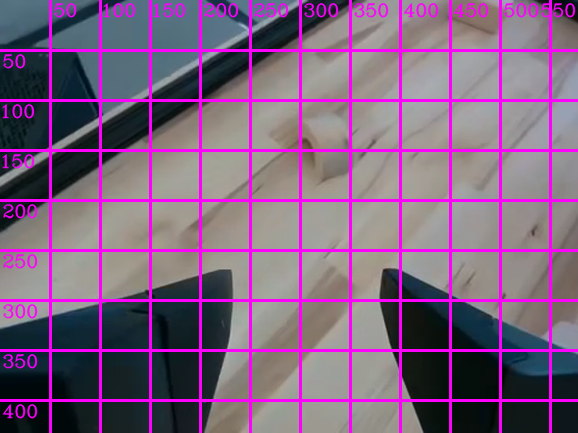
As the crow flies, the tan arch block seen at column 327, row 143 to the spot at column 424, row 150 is 10.3 cm.
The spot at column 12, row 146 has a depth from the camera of 64.7 cm.
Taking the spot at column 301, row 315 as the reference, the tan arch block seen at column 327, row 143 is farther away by 4.9 cm.
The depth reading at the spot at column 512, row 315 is 30.3 cm.
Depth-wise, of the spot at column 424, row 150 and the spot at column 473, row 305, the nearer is the spot at column 473, row 305.
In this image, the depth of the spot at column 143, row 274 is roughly 28.6 cm.
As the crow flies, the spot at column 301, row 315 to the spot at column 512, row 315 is 16.2 cm.
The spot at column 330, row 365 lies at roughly 27.0 cm from the camera.
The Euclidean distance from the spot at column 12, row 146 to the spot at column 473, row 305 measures 73.3 cm.
